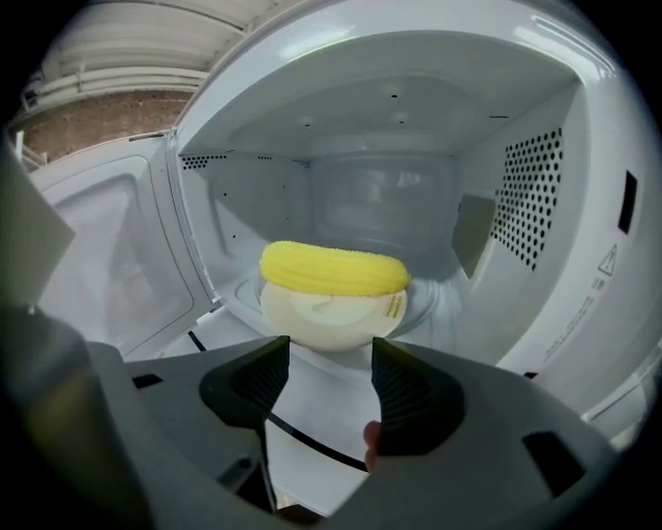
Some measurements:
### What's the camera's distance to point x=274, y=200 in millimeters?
255mm

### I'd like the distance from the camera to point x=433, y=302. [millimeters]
159mm

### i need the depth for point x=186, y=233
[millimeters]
136mm

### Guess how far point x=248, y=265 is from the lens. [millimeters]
215mm

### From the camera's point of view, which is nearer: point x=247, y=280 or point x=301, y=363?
point x=301, y=363

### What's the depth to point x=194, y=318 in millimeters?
159mm

